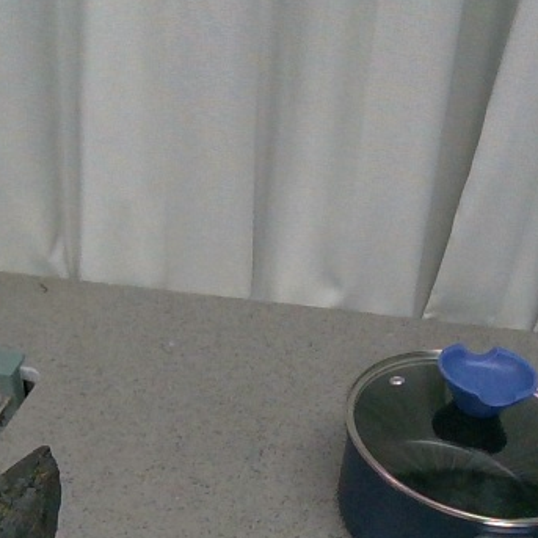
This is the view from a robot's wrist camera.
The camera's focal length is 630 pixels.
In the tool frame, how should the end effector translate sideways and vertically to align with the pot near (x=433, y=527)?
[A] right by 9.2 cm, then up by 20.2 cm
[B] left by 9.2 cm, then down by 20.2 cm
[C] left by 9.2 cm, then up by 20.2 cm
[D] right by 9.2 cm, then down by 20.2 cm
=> [D]
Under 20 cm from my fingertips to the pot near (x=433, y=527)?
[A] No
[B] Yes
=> [A]
